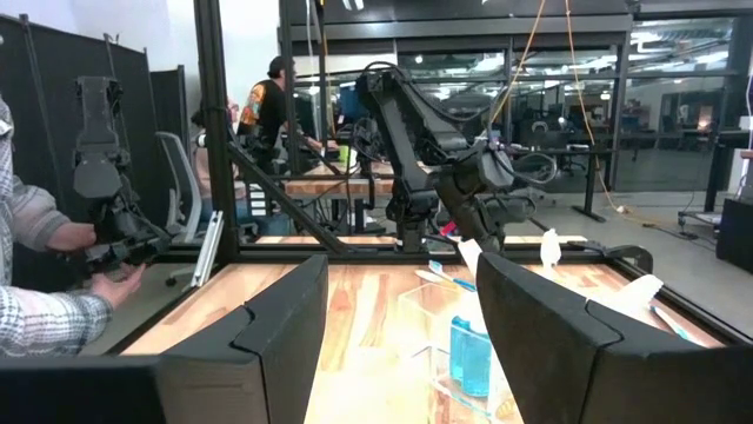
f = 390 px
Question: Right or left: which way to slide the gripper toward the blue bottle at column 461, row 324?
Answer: right

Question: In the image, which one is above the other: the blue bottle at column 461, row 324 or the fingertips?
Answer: the fingertips

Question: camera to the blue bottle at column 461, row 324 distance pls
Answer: about 386 mm

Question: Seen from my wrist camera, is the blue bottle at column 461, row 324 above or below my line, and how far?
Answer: 188 mm down

